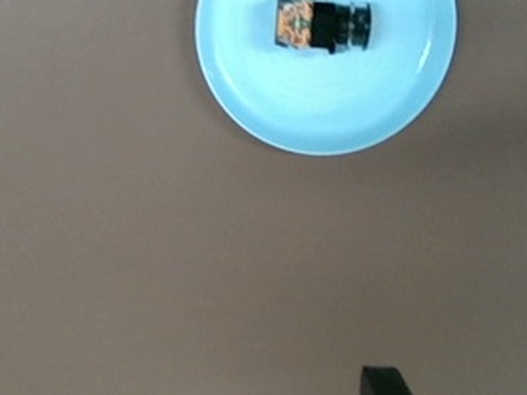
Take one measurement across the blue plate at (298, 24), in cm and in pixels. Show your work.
Real size ~ 18.6 cm
Edges: (197, 24), (456, 24)
Size in the image = 456 - 197 = 259 px
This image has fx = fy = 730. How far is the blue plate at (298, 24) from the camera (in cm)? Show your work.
Depth = focal length * real size / size in the image = 730 * 18.6 / 259 = 52.4 cm
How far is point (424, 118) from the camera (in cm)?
55.6
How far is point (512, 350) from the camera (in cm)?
59.0
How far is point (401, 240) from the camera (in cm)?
57.7
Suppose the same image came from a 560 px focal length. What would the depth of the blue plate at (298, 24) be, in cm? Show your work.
Depth = focal length * real size / size in the image = 560 * 18.6 / 259 = 40.2 cm
